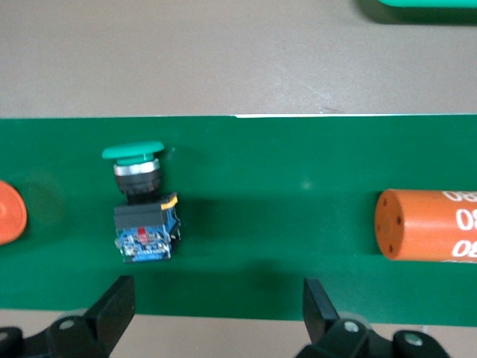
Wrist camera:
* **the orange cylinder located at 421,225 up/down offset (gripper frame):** Up: 3.5 cm
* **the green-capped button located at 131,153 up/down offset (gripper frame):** Up: 7.4 cm
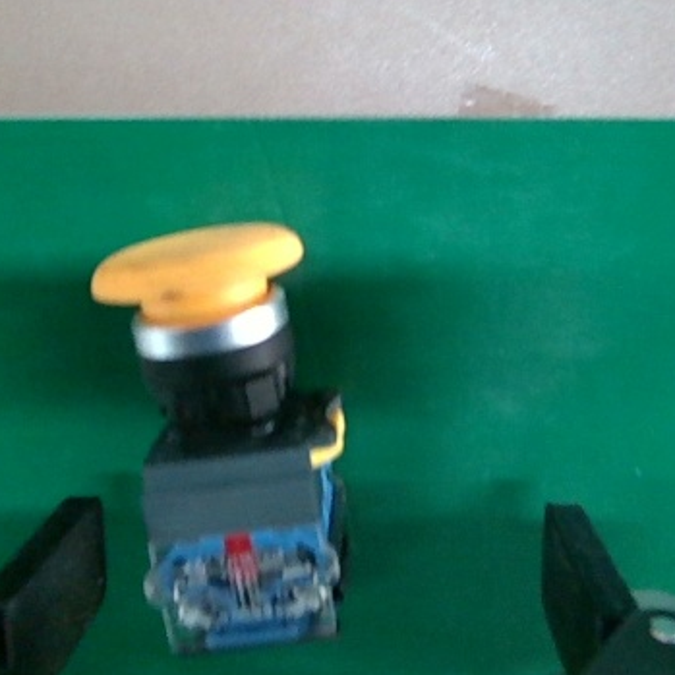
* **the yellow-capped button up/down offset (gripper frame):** Up: 5.8 cm
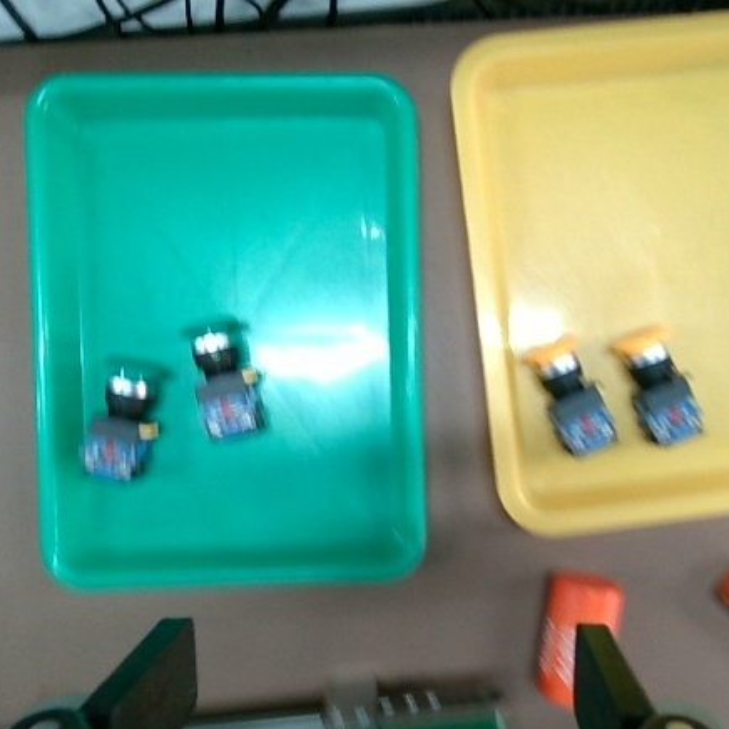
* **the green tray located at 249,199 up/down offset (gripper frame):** Up: 16.7 cm
